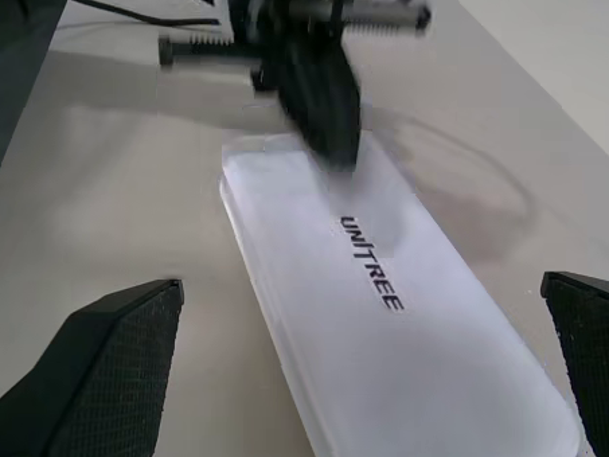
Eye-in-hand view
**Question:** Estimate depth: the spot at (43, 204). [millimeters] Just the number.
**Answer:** 269

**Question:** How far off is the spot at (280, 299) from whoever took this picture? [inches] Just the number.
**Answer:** 8.3

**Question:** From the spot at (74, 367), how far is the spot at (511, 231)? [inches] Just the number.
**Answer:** 10.6

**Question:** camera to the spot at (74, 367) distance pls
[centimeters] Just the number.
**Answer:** 6.5

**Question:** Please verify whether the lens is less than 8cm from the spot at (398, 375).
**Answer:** nope

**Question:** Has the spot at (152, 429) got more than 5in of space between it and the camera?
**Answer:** nope

